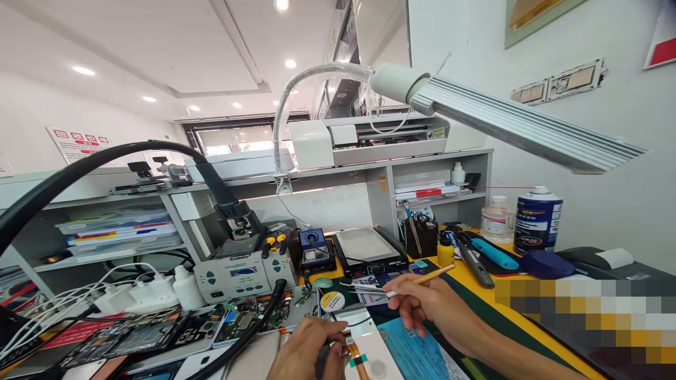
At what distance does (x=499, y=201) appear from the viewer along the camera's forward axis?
1.527 feet

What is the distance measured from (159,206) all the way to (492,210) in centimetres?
89.6

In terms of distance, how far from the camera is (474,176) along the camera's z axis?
0.536 meters

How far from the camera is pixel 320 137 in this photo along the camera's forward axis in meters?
0.375

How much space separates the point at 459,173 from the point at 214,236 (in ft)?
2.578

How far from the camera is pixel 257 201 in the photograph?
24.08 inches

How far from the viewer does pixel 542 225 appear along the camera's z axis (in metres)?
0.380

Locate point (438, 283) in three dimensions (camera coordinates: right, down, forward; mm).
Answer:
(145, 175, 237)

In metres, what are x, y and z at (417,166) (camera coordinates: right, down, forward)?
(0.270, -0.101, 0.554)

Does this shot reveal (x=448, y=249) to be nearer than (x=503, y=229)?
Yes

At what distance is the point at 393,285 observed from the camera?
0.812ft

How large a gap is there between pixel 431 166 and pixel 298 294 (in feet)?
1.968

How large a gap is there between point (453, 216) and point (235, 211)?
2.424ft

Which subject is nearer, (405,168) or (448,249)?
(448,249)

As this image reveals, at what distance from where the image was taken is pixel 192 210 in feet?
1.305

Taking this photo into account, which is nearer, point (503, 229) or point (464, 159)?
point (503, 229)

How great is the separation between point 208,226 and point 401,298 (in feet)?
1.598

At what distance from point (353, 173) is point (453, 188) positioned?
313 millimetres

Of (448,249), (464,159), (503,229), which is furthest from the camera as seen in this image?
(464,159)

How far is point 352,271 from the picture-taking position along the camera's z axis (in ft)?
1.298

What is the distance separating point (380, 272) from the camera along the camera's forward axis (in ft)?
1.285

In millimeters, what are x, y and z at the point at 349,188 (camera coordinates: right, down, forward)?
(54, -9, 628)

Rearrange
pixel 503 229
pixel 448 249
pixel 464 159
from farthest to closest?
pixel 464 159 > pixel 503 229 > pixel 448 249
